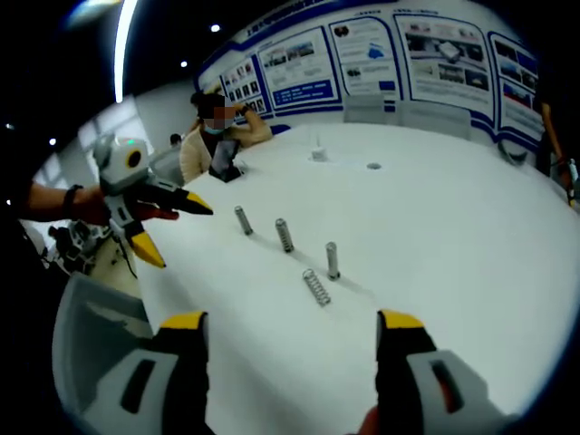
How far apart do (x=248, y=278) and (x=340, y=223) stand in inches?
6.79

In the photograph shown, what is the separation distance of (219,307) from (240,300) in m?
0.033

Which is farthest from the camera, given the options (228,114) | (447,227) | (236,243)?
(228,114)

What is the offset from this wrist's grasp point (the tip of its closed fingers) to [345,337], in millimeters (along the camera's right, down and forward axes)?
(52, 57, 45)

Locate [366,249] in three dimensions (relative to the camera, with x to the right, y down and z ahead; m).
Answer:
(0.105, 0.035, 0.257)

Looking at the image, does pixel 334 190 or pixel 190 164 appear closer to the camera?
pixel 334 190

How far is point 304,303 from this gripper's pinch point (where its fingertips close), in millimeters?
97

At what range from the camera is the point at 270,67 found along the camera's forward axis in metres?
2.035

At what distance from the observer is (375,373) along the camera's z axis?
5.10 inches

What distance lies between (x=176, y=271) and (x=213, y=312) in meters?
0.143

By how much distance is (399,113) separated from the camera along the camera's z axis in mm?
746

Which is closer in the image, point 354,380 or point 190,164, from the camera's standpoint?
point 354,380

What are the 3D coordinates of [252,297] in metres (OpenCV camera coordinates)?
(-0.054, 0.097, 0.238)

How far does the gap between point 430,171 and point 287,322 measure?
0.471m

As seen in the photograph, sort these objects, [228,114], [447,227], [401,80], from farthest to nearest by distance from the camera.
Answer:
[401,80] → [228,114] → [447,227]

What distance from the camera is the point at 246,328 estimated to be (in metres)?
0.202

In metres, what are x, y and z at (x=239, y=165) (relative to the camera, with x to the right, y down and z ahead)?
(-0.210, -0.236, 0.708)

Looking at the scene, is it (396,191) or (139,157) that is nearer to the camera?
(139,157)

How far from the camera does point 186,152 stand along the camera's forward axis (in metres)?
0.871

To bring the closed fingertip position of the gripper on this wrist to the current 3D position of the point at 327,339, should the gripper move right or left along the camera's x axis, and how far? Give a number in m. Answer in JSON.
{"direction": "right", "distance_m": 0.033}

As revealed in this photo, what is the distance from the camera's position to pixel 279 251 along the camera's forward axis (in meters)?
0.296

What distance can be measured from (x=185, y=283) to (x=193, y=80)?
5129mm

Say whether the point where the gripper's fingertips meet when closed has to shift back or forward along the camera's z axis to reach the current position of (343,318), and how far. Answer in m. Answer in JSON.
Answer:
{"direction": "forward", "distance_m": 0.063}

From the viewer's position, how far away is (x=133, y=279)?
56.88 inches

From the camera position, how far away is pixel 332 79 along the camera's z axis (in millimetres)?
1722

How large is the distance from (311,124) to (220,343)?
4.015 feet

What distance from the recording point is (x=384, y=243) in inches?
10.11
